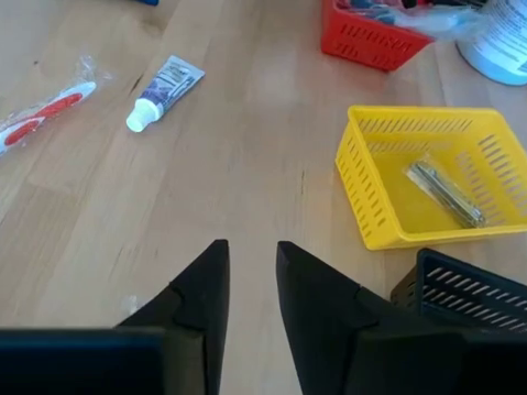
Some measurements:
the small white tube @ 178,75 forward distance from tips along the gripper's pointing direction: 25 cm
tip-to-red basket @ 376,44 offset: right: 15 cm; up: 8 cm; forward: 31 cm
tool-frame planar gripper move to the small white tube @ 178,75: left: 5 cm; up: 5 cm
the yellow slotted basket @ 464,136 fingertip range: 32 cm
